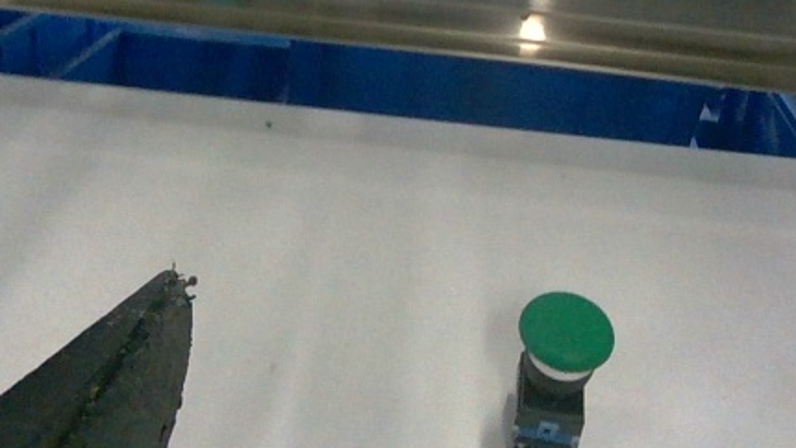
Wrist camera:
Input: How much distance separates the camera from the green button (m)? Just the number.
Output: 0.294
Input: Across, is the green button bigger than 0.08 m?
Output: Nope.
